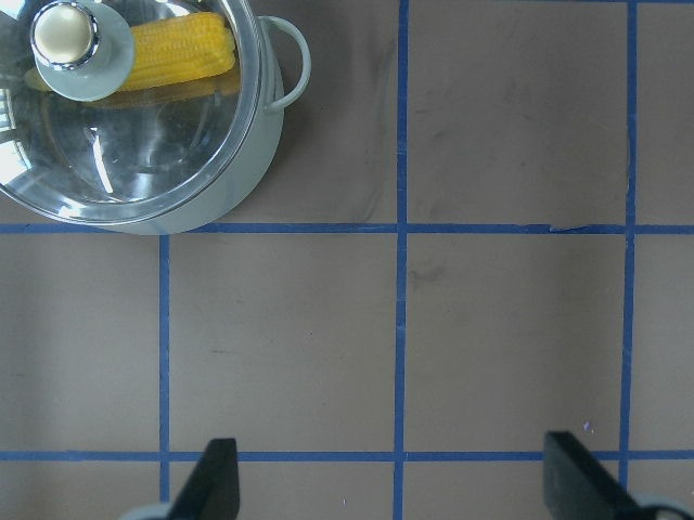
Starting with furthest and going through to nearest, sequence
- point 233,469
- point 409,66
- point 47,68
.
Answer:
point 409,66 → point 47,68 → point 233,469

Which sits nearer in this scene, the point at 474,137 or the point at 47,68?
the point at 47,68

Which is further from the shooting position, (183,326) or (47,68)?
(183,326)

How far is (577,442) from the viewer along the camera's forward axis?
13.6cm

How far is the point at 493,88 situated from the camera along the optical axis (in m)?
0.510

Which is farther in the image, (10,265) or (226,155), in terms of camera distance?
(10,265)

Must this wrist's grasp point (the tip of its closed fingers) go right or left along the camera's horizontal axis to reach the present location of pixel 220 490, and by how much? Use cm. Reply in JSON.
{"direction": "left", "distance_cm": 4.3}

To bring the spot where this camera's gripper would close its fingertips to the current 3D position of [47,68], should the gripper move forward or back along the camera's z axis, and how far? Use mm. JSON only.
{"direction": "forward", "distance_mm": 172}

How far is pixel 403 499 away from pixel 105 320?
36.1 centimetres

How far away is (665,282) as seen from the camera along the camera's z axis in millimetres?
519

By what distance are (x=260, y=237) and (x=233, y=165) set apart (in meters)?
0.127

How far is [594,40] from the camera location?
510mm

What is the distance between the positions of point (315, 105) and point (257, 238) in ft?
0.484

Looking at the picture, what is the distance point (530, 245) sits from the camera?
51.6 cm

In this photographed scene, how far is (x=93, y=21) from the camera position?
1.027ft

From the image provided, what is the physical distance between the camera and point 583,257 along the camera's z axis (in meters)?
0.517

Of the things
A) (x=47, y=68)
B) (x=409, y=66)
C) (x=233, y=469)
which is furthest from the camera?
(x=409, y=66)

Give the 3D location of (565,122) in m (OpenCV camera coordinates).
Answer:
(0.217, -0.137, 0.512)

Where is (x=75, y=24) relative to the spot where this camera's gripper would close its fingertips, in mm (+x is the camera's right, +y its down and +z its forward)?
(-182, -203, 147)

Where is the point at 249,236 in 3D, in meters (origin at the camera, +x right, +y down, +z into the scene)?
(-0.106, -0.020, 0.512)

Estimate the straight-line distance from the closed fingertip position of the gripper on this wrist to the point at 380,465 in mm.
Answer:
395

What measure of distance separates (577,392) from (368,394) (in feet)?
0.715

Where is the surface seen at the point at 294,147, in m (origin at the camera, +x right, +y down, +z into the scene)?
(-0.060, -0.111, 0.510)

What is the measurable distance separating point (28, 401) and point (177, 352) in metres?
0.163

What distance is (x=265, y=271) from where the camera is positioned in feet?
1.685

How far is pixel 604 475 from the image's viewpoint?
12.0 cm

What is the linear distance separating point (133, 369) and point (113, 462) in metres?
0.100
